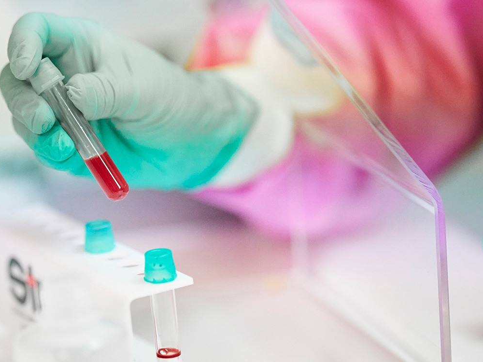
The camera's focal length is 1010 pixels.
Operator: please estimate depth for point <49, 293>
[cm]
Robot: About 50.3 cm from the camera.
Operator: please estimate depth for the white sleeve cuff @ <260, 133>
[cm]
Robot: About 67.9 cm from the camera.
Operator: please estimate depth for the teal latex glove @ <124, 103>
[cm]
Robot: About 52.8 cm from the camera.
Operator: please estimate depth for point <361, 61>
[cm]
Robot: About 71.1 cm from the camera.
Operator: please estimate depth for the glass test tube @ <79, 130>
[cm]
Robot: About 48.5 cm from the camera.
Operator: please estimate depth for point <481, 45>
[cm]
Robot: About 69.1 cm from the camera.
